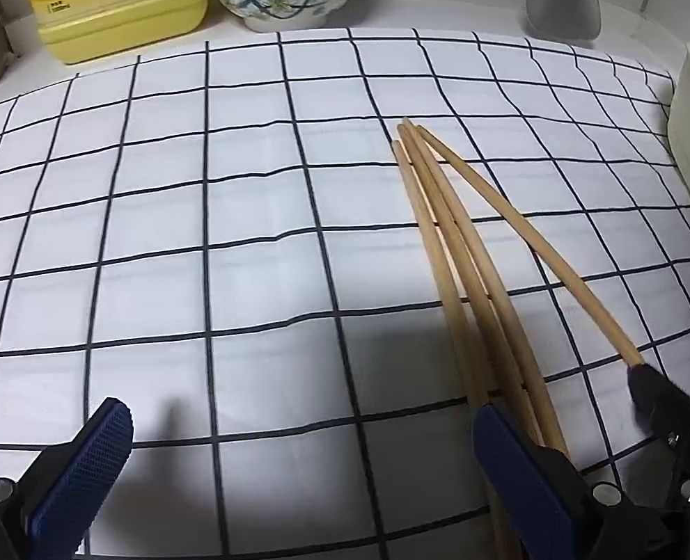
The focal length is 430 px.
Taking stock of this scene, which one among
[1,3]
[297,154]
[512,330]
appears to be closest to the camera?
[512,330]

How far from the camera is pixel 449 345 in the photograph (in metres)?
0.150

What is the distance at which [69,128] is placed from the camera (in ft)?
0.658

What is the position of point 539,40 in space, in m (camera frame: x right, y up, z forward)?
(0.160, 0.189, 0.278)

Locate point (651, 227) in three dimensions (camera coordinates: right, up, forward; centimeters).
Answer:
(17.9, 3.0, 20.0)

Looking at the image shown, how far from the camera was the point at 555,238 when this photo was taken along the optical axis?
0.609 ft

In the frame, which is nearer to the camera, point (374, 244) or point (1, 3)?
point (374, 244)

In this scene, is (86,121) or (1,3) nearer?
(86,121)

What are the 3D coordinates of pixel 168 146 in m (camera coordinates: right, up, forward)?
(-0.089, 0.069, 0.198)

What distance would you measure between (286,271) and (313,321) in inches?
0.95

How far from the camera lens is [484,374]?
5.72 inches

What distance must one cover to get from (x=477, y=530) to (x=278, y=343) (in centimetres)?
9.3

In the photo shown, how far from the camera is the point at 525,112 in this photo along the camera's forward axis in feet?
0.794

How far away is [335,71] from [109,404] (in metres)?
0.223

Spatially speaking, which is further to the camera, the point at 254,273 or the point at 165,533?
the point at 254,273

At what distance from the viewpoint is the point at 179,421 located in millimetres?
127

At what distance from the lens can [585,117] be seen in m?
0.254

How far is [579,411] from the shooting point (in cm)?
14.0

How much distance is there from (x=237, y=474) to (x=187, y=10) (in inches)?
12.24

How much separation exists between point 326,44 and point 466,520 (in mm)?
268

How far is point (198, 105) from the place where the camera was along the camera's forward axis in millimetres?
216

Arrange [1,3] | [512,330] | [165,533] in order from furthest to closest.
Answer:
[1,3]
[512,330]
[165,533]
